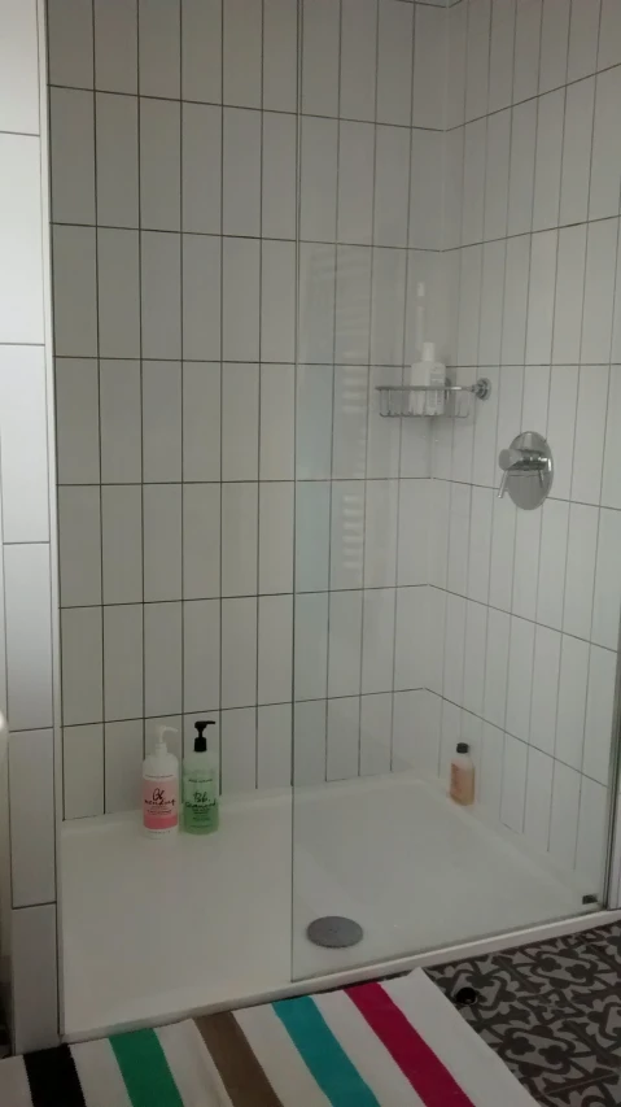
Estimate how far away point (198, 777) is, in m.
2.426
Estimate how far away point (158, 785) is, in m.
2.381
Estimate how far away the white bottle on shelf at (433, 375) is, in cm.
240.4
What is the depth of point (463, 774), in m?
2.408
